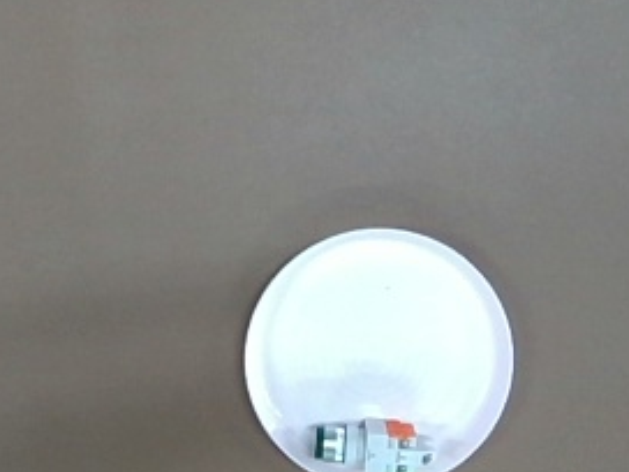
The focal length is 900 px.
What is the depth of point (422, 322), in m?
0.626
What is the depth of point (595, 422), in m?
0.631
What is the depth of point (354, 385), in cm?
63.7
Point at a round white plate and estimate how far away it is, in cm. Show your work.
Pixel: (380, 322)
Edge pixels: (246, 359), (512, 359)
Size in pixels = 512 - 246 = 266 px
True size ≈ 18.5 cm
Distance from the camera = focal length × true size / size in pixels = 900 × 18.5 / 266 = 62.6 cm
